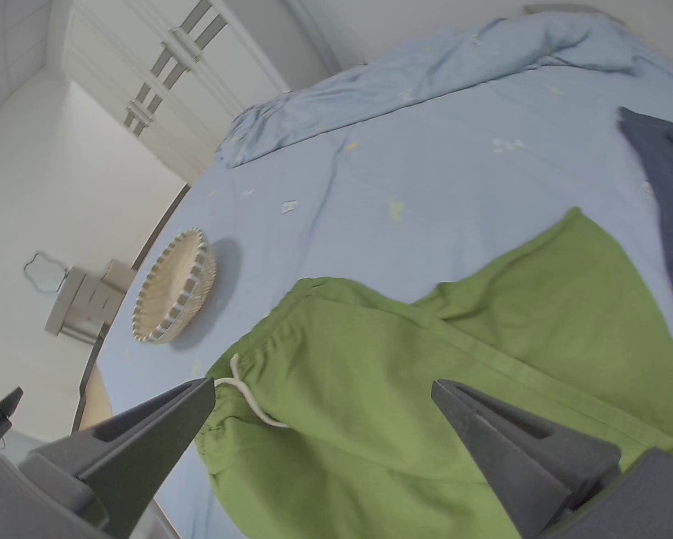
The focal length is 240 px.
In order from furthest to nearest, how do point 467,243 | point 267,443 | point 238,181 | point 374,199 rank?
point 238,181 → point 374,199 → point 467,243 → point 267,443

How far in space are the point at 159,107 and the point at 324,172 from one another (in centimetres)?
168.9

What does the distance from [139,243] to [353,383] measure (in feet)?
12.799

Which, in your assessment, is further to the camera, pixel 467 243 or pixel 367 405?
pixel 467 243

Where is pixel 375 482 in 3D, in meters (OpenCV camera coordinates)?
(0.037, 0.185, 0.165)

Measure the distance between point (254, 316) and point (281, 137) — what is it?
56.8cm

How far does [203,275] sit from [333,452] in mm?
359

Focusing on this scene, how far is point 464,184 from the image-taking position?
293mm

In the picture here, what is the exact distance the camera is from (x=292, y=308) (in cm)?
30.1

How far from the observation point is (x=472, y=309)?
8.26 inches

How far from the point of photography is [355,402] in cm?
20.4

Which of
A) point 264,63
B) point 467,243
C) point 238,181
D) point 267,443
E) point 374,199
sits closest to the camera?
point 267,443

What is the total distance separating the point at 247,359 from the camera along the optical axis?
0.281 metres

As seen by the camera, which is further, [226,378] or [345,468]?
[226,378]

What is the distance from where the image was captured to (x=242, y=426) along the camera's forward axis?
203 mm

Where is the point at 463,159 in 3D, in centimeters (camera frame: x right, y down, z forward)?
(18.9, -16.0, 31.3)

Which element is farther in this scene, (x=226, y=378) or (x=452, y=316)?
(x=226, y=378)

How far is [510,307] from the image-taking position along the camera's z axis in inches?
7.71

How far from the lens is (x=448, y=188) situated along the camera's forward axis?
0.303 meters

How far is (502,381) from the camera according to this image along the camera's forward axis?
0.163 meters

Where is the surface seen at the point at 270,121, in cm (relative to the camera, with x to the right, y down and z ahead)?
(-23.4, -54.0, 76.2)

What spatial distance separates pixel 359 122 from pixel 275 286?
44.7 cm

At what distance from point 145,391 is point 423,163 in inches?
28.62
